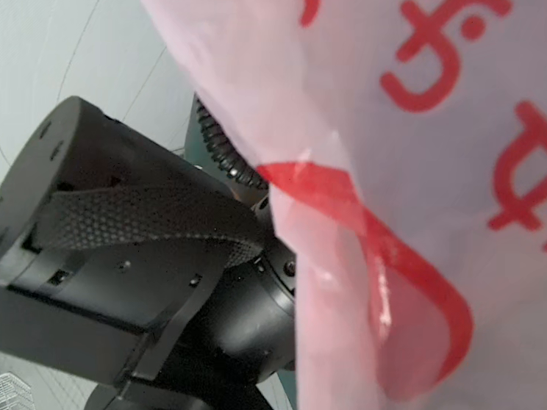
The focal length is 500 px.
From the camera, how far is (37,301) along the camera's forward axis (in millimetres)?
147

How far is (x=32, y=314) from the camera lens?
0.489ft

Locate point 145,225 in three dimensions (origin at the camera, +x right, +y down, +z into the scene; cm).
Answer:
(-3.4, 0.5, 14.6)

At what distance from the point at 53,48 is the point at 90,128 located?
0.57 m

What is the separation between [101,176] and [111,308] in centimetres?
3.7

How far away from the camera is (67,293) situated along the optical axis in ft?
0.49

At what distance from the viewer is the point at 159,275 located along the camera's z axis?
0.16 metres

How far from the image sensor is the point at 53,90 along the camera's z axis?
714 mm

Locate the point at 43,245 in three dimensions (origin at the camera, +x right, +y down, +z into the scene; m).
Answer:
(-0.059, 0.010, 0.142)

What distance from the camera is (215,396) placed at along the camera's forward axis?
7.09 inches

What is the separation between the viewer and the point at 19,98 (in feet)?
2.29

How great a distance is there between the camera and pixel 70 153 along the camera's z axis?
14.1 cm

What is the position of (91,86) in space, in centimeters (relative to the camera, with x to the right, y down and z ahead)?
(-24.9, -15.7, 74.0)

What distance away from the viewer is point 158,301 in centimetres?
16.1
